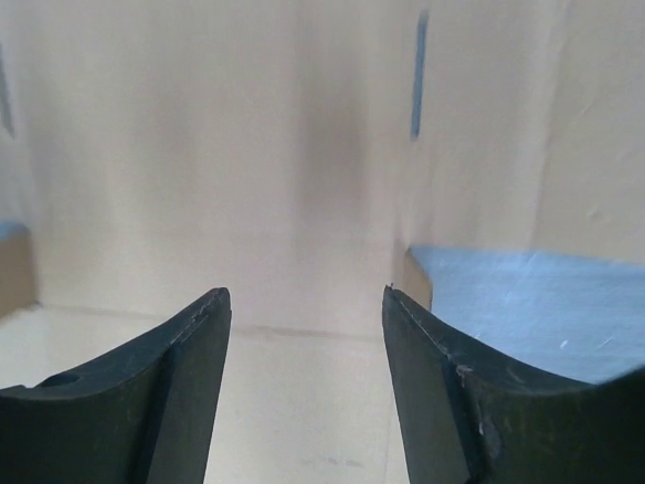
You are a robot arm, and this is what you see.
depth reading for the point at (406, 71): 0.223 meters.
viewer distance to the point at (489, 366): 0.080 meters.
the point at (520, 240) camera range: 0.237 meters.
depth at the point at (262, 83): 0.236 meters.
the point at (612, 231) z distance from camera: 0.229 meters.
